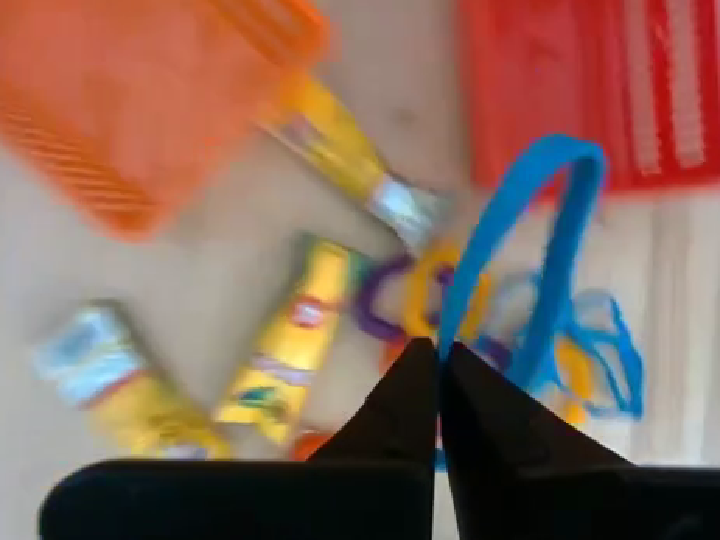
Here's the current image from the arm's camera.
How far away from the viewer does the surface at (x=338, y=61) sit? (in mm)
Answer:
About 282 millimetres.
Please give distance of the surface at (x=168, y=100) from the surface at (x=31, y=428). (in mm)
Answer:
About 171 millimetres.
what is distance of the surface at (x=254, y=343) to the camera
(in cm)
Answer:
About 26.2 centimetres.
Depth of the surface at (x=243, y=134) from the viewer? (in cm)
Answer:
About 26.8 centimetres.
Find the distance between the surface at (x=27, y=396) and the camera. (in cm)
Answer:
About 24.0 centimetres.
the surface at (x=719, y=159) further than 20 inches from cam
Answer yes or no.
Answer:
No.
